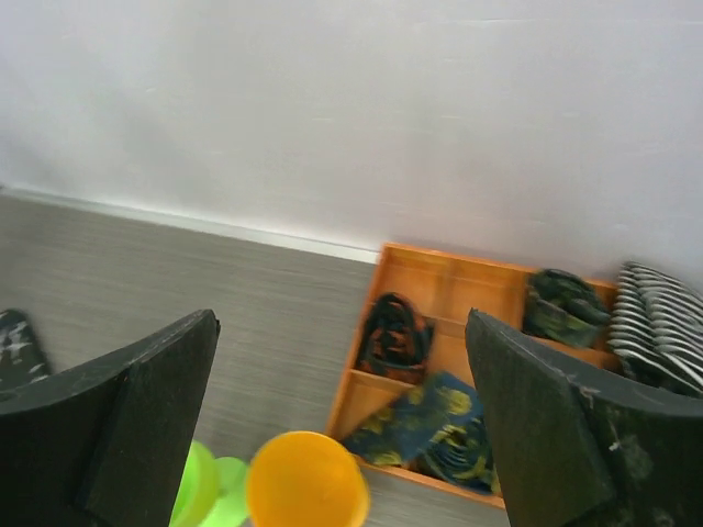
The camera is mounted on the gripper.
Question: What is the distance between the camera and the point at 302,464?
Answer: 35.1 cm

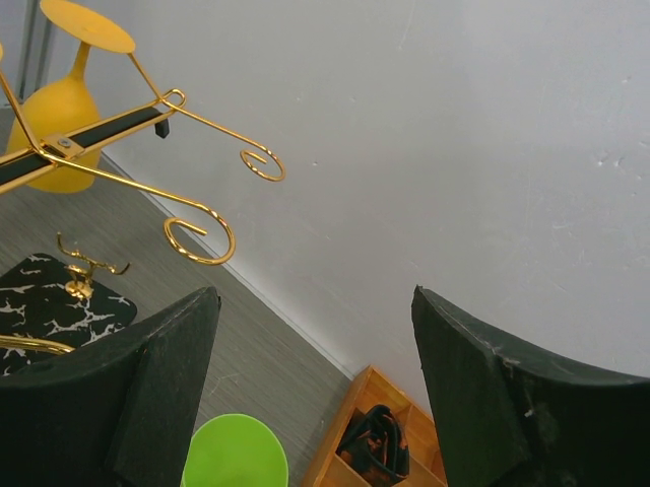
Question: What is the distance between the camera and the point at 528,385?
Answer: 6.7 cm

